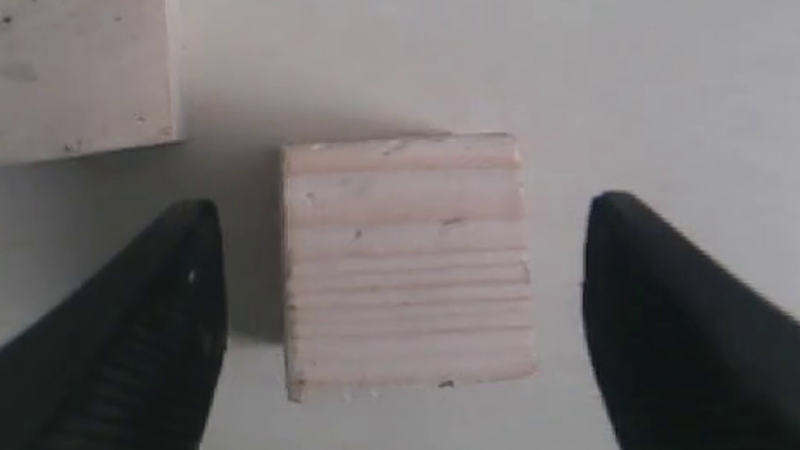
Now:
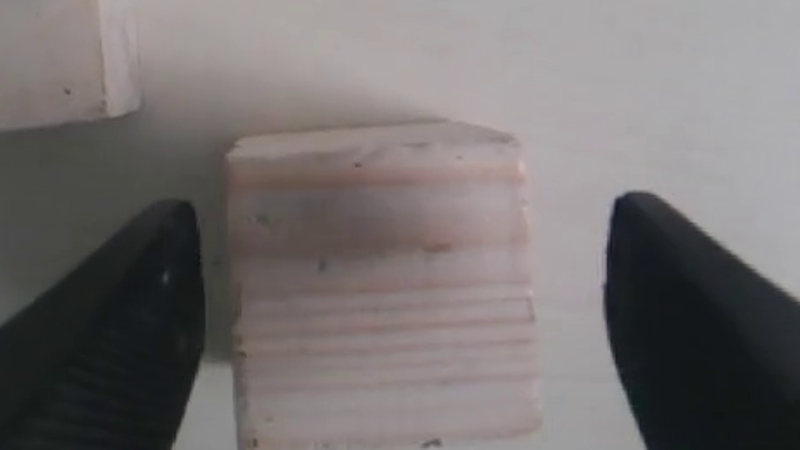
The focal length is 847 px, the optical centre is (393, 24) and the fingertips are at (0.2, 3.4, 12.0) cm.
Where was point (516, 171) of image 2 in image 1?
[513, 158]
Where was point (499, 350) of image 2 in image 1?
[500, 306]
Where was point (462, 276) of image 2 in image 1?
[471, 243]
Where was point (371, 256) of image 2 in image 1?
[398, 227]
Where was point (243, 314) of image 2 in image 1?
[294, 274]
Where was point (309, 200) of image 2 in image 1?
[348, 181]
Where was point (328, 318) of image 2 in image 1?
[362, 277]
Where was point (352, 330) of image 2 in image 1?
[382, 287]
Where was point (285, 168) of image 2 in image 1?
[329, 155]
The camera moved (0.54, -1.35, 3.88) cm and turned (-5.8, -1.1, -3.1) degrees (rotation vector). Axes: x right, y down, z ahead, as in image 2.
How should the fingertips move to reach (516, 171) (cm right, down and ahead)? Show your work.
Match in image 1: (513, 158)
Lens distortion: small
Without the rotation = (513, 158) rotated by (5.8, 1.1, 3.1) degrees = (523, 78)
Disparity in y = 78 - 171 = -93 px
Pixels from centre = 78 - 24 = 54 px
Depth = (focal length × move down - pixels from centre × move ahead) / disparity = (847 × (-1.35) - 54 × 3.88) / (-93) = (-1143.45 - 209.52) / (-93) = -1352.97 / (-93) = 14.5 cm
Right of the camera = (x - centre x) × depth / focal length = (516 - 393) × 14.5 / 847 = 2.1 cm
Down from the camera = (y - centre y) × depth / focal length = (171 - 24) × 14.5 / 847 = 2.5 cm
Offset = (right, down, depth) - fingertips = (2.1, 2.5, 14.5) - (0.2, 3.4, 12.0) = (1.9, -0.9, 2.5) cm
Between the fingers? no
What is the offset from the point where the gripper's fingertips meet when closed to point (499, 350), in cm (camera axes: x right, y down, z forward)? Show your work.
Match in image 1: (500, 306)
Lens distortion: small
Without the rotation = (500, 306) rotated by (5.8, 1.1, 3.1) degrees = (501, 220)
Disparity in y = 220 - 350 = -130 px
Pixels from centre = 220 - 24 = 196 px
Depth = (focal length × move down - pixels from centre × move ahead) / disparity = (847 × (-1.35) - 196 × 3.88) / (-130) = (-1143.45 - 760.48) / (-130) = -1903.93 / (-130) = 14.6 cm
Right of the camera = (x - centre x) × depth / focal length = (499 - 393) × 14.6 / 847 = 1.8 cm
Down from the camera = (y - centre y) × depth / focal length = (350 - 24) × 14.6 / 847 = 5.6 cm
Offset = (right, down, depth) - fingertips = (1.8, 5.6, 14.6) - (0.2, 3.4, 12.0) = (1.6, 2.2, 2.6) cm
Between the fingers? no
